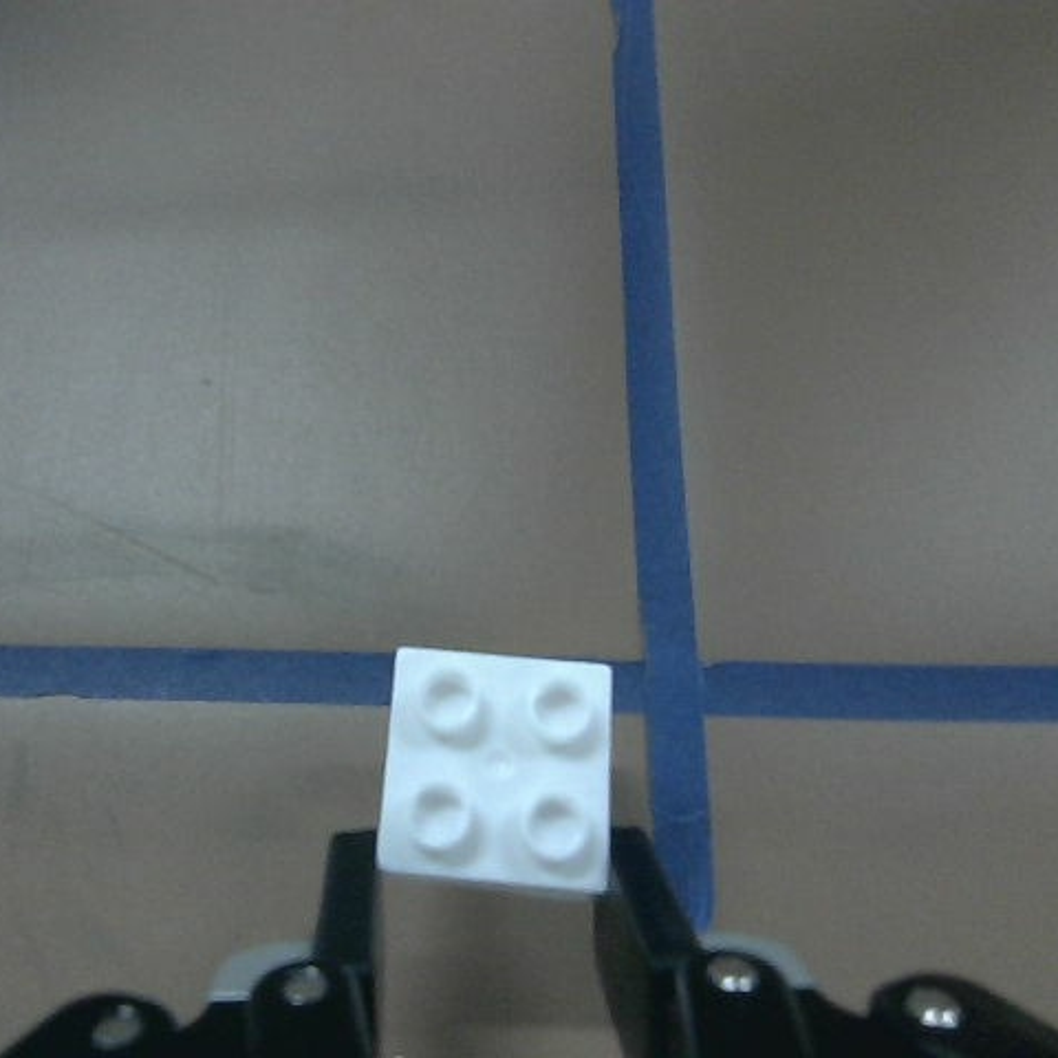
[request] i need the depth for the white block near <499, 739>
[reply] 145 millimetres
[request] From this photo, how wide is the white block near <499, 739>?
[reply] 31 millimetres
